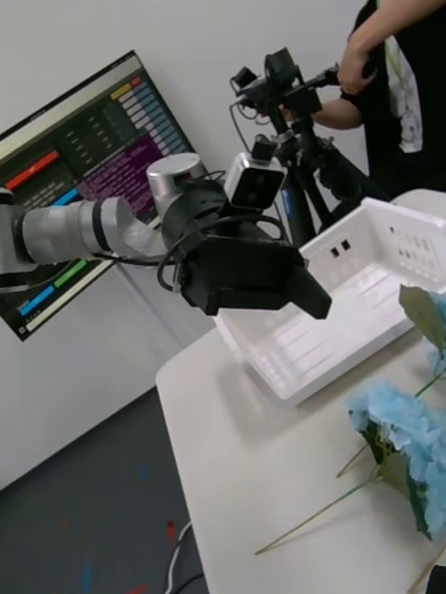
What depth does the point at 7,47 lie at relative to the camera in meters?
2.115

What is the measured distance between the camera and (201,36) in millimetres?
2293

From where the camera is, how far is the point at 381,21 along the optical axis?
1.403 meters

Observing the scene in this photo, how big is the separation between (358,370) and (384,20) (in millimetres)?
1025

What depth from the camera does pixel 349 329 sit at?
90.5 centimetres

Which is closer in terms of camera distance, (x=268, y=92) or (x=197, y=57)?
(x=268, y=92)

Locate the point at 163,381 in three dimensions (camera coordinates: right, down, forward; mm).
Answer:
(-133, 187, 1143)

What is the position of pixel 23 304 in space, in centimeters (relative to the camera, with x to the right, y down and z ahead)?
(-73.7, 2.7, 188.1)

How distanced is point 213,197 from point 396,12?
112.0cm

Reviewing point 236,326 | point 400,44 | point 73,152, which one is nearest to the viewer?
point 236,326

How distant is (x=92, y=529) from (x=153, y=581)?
1.666ft

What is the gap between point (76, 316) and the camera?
248.9 cm

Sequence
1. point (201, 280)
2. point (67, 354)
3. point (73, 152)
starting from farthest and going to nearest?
point (67, 354) > point (73, 152) > point (201, 280)

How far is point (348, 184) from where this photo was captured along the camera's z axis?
1200 millimetres

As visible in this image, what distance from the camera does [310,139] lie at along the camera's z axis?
1.149 metres

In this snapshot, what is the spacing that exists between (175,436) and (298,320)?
32.0 centimetres

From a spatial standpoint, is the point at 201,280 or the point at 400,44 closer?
the point at 201,280

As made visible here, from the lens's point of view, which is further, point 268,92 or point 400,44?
point 400,44

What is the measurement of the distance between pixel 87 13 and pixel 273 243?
208.4 cm

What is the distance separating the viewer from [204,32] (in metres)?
2.292

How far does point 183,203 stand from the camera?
0.559 m

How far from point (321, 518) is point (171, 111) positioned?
2.091 m

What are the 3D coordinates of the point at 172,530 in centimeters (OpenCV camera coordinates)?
(-18.3, 85.0, 184.7)
